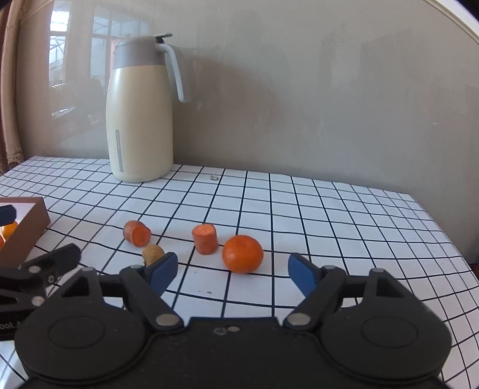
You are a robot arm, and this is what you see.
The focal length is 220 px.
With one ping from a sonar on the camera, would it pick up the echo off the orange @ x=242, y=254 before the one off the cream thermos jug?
yes
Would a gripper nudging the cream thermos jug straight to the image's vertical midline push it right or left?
right
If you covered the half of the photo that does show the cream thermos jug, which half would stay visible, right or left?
right
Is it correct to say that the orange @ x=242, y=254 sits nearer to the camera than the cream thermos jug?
yes
